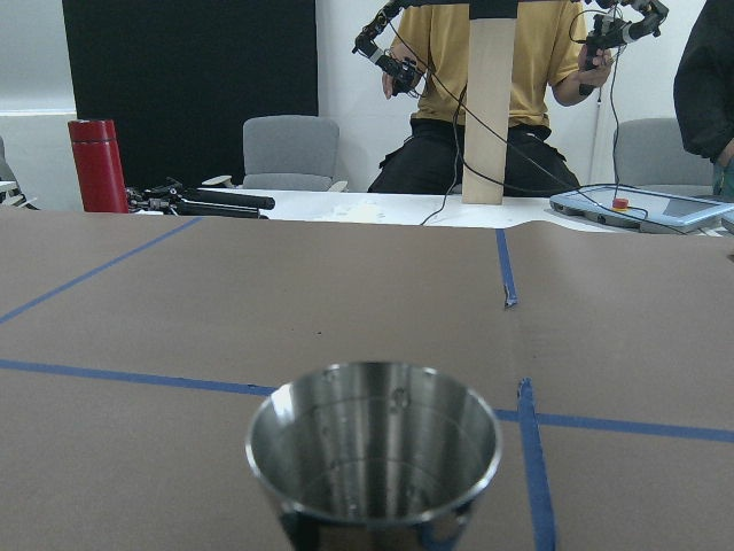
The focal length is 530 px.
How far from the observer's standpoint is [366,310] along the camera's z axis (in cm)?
43.9

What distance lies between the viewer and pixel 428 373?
11.7cm

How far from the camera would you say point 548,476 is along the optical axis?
0.26 meters

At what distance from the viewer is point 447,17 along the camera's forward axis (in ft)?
4.94

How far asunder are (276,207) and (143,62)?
1.60 metres

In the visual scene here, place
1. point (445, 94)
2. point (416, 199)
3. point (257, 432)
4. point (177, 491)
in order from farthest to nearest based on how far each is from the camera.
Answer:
1. point (445, 94)
2. point (416, 199)
3. point (177, 491)
4. point (257, 432)

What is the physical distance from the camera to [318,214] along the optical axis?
117.2 centimetres

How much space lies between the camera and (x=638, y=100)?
7.513ft

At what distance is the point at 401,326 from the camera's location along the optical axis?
411 mm

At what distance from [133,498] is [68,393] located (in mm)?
117

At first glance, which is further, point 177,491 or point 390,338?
point 390,338

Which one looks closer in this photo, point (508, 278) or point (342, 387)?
point (342, 387)

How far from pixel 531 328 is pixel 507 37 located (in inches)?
36.42

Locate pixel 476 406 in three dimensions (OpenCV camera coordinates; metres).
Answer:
(0.022, 0.026, 0.108)

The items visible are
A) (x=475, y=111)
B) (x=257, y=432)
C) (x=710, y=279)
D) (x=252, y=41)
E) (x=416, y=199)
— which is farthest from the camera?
(x=252, y=41)

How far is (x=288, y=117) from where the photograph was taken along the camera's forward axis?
2.29 meters

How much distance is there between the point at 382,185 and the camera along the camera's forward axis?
1.54 m

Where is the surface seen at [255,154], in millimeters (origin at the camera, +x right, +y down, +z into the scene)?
(-494, -545, 2345)

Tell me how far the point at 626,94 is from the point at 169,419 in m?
2.49

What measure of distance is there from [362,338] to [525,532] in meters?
0.19

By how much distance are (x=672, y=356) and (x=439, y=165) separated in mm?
1221

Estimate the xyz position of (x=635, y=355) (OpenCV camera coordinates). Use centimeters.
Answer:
(18.3, 5.2, 36.4)

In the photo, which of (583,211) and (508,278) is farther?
(583,211)
